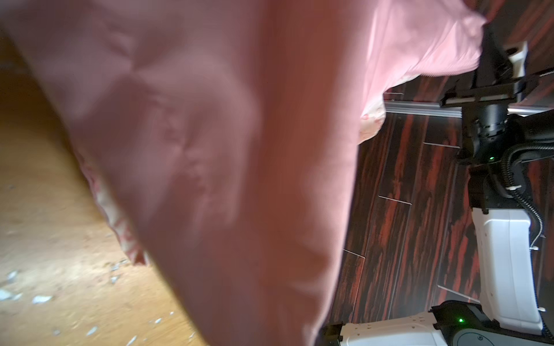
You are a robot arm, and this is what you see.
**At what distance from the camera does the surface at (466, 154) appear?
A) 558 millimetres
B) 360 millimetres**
B

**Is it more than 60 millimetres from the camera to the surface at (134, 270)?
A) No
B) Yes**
B

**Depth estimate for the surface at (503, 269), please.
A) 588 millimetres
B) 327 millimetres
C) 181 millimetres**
B

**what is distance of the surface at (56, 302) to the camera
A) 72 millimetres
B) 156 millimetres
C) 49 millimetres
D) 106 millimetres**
D

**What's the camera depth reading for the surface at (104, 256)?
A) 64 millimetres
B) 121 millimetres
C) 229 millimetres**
B

